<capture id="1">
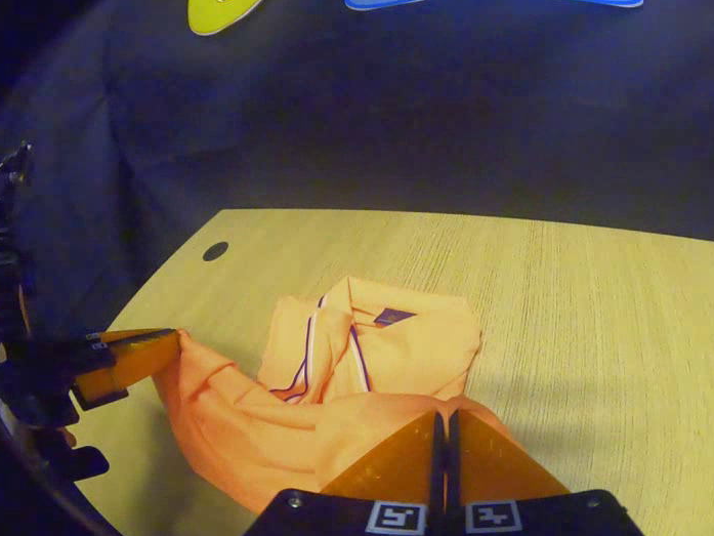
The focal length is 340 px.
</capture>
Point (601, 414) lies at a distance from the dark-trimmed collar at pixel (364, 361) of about 8.1 in.
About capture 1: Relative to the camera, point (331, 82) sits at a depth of 15.4 in.
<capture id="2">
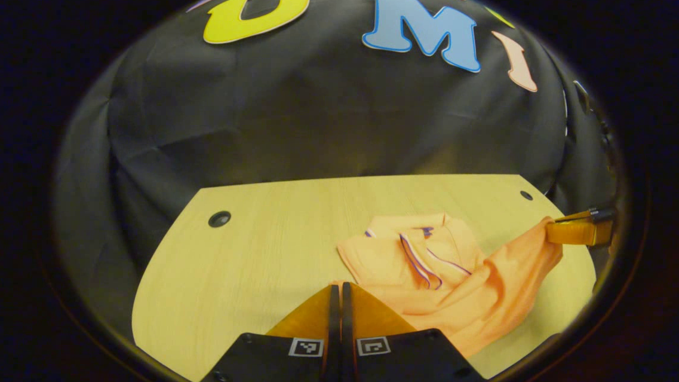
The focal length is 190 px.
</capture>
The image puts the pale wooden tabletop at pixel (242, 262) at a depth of 10.4 in.
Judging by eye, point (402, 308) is 6.8 in from the camera.
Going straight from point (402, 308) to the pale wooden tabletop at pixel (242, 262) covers 9.9 in.
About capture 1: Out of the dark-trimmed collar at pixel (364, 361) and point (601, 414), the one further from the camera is the dark-trimmed collar at pixel (364, 361).
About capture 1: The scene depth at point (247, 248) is 21.0 in.
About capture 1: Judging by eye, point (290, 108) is 17.6 in from the camera.
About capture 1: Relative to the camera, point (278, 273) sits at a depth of 17.8 in.
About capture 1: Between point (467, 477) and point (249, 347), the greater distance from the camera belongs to point (249, 347).
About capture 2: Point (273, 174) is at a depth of 18.9 in.
